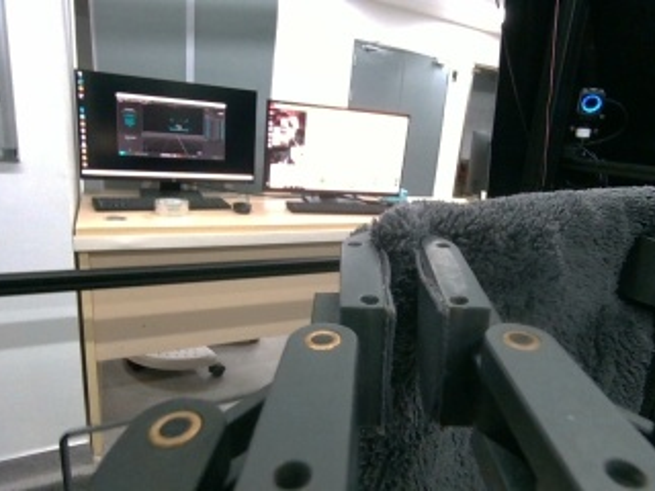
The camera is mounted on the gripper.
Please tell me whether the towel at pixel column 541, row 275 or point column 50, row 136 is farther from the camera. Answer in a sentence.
That would be point column 50, row 136.

